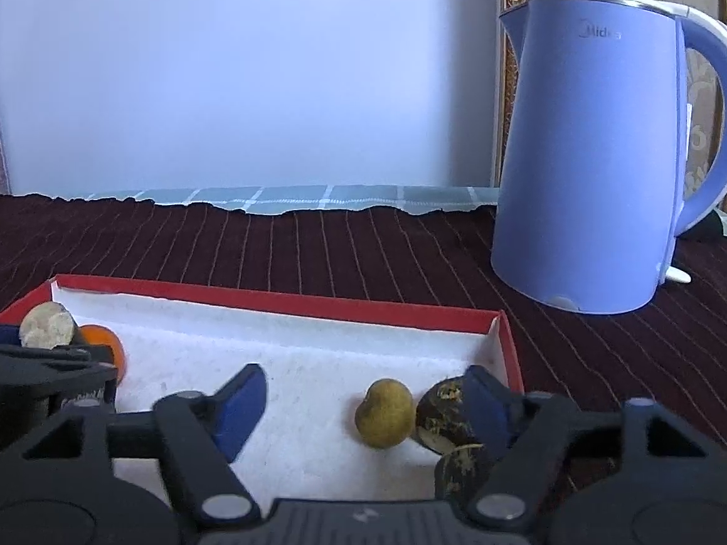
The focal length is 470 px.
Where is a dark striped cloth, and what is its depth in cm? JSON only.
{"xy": [381, 250], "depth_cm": 42.0}
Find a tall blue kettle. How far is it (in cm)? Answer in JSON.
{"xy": [588, 162], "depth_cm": 29.2}
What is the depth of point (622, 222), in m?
0.297
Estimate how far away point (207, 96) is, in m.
0.821
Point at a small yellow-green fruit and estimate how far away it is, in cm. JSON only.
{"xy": [384, 413], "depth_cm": 20.2}
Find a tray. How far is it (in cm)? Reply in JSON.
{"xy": [280, 300], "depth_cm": 27.6}
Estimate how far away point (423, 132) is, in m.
0.780
